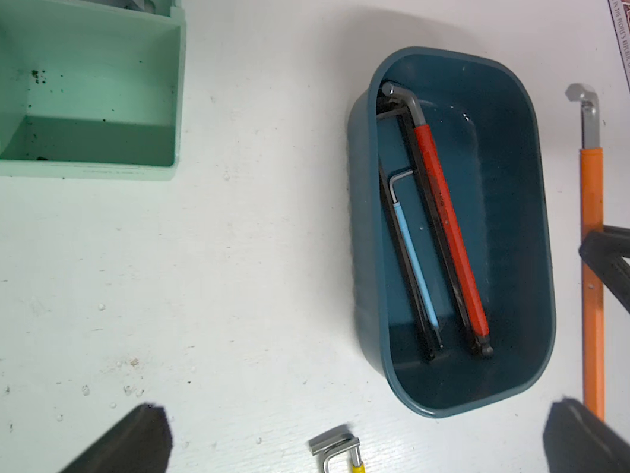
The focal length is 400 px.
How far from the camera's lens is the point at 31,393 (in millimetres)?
259

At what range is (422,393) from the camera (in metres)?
0.29

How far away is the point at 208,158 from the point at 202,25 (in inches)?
3.67

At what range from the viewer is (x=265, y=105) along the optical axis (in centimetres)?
30.7

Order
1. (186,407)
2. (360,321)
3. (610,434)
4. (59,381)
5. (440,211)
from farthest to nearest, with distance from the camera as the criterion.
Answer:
(440,211) > (360,321) > (186,407) > (59,381) > (610,434)

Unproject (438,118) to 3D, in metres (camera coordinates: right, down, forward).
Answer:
(0.117, -0.105, 0.358)

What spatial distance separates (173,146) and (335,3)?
192mm

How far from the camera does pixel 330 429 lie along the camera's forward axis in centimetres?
31.8

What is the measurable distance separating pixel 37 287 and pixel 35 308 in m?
0.01

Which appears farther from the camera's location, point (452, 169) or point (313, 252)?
point (452, 169)

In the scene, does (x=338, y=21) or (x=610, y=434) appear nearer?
(x=610, y=434)

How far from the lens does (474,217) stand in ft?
1.22

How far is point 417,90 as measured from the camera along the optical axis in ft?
1.11

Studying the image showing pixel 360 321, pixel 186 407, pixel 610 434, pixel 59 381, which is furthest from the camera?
pixel 360 321

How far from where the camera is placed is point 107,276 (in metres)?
0.27

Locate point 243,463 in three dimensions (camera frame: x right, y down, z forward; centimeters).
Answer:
(-4.7, 14.3, 29.7)

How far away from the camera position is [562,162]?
42.1 centimetres

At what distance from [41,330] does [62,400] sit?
1.59 inches

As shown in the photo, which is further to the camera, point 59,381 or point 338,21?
point 338,21

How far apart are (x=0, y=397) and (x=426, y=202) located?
30.8cm

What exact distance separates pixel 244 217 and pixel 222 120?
69mm

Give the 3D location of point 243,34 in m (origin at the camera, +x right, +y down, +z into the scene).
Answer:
(-0.054, -0.147, 0.303)

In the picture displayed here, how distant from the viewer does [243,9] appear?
30.3cm
